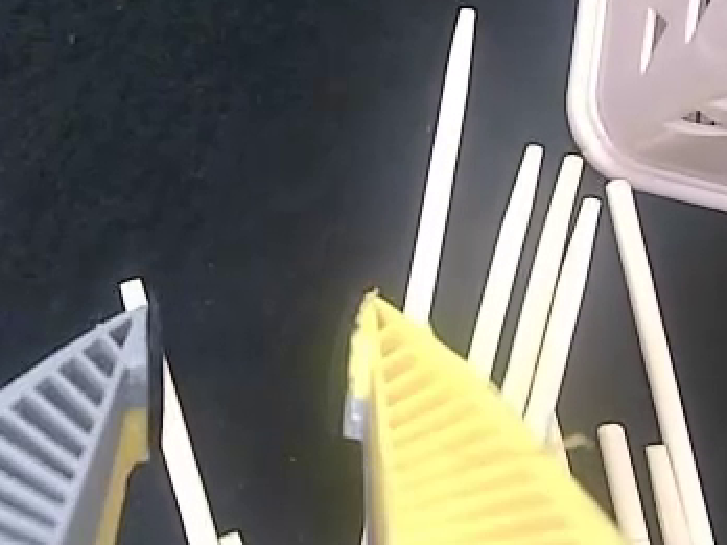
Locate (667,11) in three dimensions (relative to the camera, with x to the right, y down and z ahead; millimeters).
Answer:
(63, -55, 204)

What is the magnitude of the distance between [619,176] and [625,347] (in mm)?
39

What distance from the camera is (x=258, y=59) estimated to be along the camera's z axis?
0.218 metres

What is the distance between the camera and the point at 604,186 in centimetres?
23.1

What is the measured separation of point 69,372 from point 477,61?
150 mm

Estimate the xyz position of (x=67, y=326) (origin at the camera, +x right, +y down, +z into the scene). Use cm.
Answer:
(-6.2, 1.2, 19.7)

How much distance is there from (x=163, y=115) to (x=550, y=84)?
9.4 cm

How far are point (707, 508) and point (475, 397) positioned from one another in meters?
0.131

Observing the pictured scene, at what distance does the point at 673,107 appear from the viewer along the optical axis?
0.658 ft

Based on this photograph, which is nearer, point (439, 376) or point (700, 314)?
point (439, 376)

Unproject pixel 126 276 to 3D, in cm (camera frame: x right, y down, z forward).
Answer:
(-5.1, 0.1, 20.2)

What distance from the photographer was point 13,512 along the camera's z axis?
0.086m

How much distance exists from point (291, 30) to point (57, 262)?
0.077m

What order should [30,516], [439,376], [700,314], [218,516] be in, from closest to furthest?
[30,516]
[439,376]
[218,516]
[700,314]

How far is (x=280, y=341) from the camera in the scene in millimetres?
207

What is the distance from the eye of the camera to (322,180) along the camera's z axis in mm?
216

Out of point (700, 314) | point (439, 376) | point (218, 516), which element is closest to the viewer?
point (439, 376)

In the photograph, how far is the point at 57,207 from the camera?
0.659 ft

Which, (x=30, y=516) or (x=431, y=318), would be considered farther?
(x=431, y=318)

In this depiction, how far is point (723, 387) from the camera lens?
230 millimetres

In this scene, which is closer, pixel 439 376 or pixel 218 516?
pixel 439 376

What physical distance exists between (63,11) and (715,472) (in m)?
0.179

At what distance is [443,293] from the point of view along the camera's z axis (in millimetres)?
218
